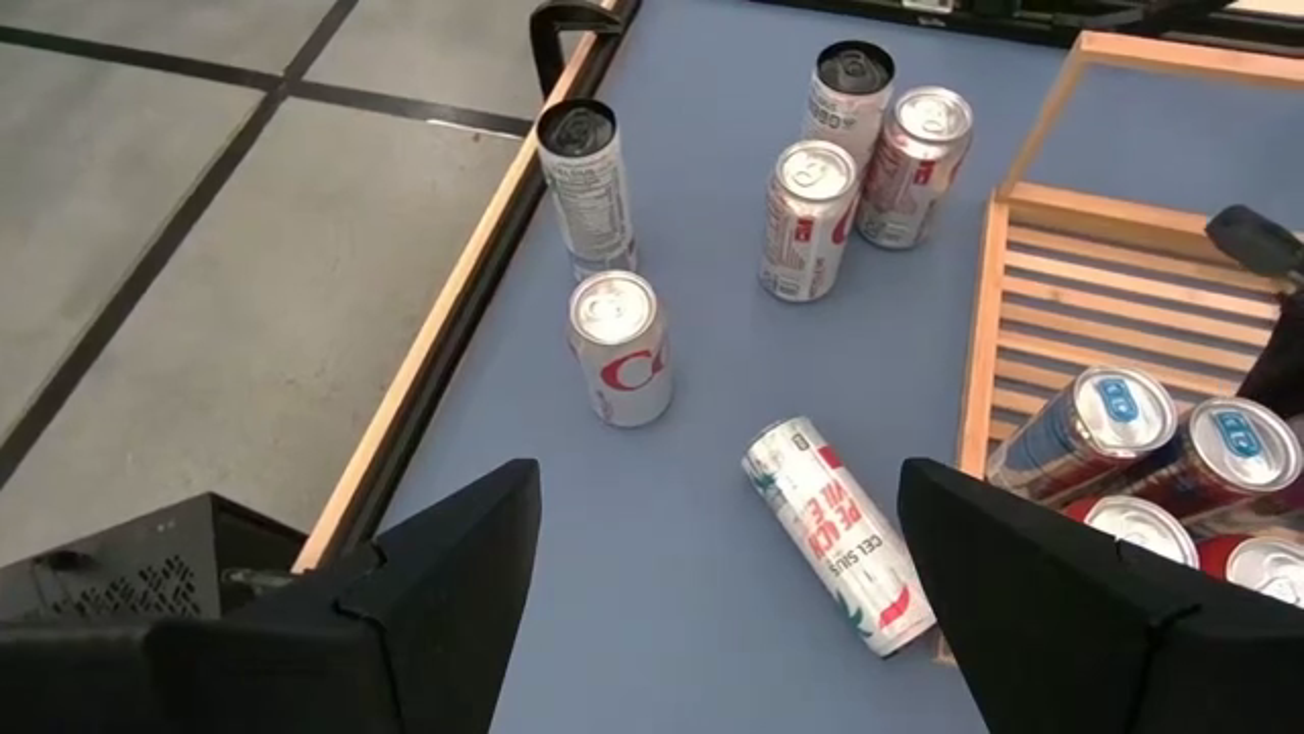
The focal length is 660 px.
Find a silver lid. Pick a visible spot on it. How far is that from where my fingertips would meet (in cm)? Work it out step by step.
Where the fingertips would meet: at (719, 488), depth ≈ 11.0 cm
Silver lid: at (614, 298), depth ≈ 42.3 cm
Forward = object depth - fingertip depth = 42.3 - 11.0 = 31.3 cm
Right of the fingertips ≈ -3.8 cm
Down from the fingertips ≈ -6.7 cm
Distance = √(forward² + right² + down²) = √(31.3² + (-3.8)² + (-6.7)²) = 32.2 cm
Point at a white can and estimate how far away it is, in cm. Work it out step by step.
Position in the image: (581, 162)
Edges: (552, 194), (626, 180)
Size in the image = √((626 - 552)² + (194 - 180)²) = 75 px
Real size ≈ 5.2 cm
Depth = focal length · real size / size in the image = 660 · 5.2 / 75 = 45.8 cm
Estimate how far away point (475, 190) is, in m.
1.708
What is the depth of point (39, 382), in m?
1.478
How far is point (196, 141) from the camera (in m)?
1.820
